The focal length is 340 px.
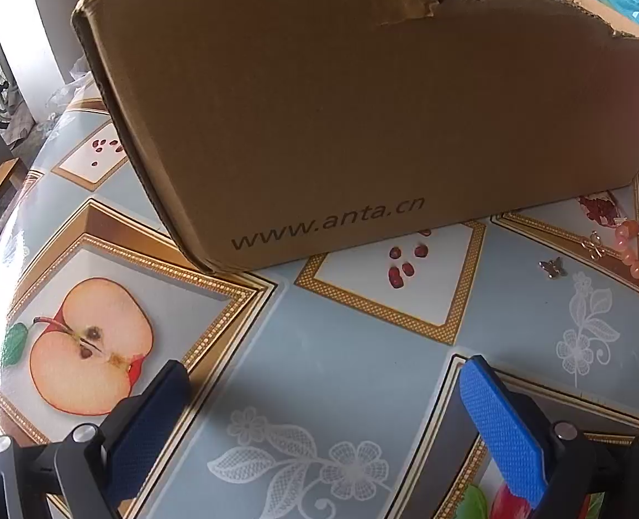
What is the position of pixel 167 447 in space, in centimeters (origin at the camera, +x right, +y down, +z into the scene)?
(-5.5, 6.7, 9.9)

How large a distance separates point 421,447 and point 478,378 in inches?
1.22

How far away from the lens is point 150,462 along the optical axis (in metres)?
0.07

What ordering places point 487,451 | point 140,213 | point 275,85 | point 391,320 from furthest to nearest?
point 140,213 > point 391,320 > point 487,451 > point 275,85

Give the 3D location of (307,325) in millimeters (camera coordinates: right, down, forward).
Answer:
(-5, 25, 126)

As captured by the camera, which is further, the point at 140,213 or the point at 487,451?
the point at 140,213

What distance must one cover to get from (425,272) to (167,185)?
10.4 cm

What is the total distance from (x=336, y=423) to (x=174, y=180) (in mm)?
93

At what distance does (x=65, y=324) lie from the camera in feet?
0.41

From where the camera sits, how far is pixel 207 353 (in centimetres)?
12.0

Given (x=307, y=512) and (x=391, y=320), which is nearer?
(x=307, y=512)

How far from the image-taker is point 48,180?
181mm

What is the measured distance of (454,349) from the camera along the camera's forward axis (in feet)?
0.39

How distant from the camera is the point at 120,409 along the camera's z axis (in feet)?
0.25

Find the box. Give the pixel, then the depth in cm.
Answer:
(368, 106), 8.6 cm

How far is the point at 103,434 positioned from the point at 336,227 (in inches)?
4.16

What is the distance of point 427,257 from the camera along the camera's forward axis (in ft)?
0.47

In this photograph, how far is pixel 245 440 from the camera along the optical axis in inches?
4.02
